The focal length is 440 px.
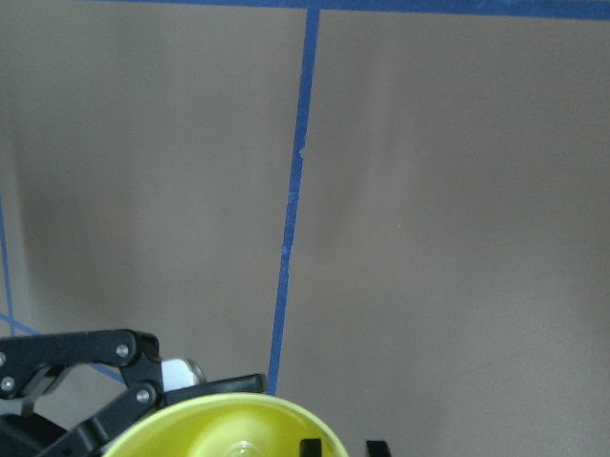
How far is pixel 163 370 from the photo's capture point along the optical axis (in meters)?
0.18

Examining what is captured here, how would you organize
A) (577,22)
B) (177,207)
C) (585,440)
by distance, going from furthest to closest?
(177,207), (585,440), (577,22)

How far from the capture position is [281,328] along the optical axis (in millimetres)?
383

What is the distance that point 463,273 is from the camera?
0.30 m

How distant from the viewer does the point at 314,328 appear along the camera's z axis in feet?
1.21

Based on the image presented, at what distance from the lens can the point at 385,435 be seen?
1.184ft

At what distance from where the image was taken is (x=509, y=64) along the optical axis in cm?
25.9

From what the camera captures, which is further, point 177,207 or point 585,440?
point 177,207

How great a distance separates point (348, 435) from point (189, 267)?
0.676ft

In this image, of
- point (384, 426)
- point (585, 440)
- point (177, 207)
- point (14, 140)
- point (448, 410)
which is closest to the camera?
point (585, 440)

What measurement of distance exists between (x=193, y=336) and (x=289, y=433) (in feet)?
0.96

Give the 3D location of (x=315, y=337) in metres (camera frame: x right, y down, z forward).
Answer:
(0.008, 0.091, 0.369)

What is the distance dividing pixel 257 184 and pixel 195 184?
0.213 ft

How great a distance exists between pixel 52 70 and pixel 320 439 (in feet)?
1.47

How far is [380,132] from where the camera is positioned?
0.30 m

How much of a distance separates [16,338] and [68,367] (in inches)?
0.88

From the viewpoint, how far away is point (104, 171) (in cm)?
43.6

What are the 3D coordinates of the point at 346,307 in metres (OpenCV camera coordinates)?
(0.033, 0.062, 0.349)

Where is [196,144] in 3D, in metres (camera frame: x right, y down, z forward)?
(-0.093, -0.072, 0.377)

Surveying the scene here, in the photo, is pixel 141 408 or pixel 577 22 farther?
pixel 577 22

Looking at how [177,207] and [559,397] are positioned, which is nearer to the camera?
[559,397]

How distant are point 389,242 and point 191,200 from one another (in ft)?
0.60

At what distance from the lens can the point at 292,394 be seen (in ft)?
1.30
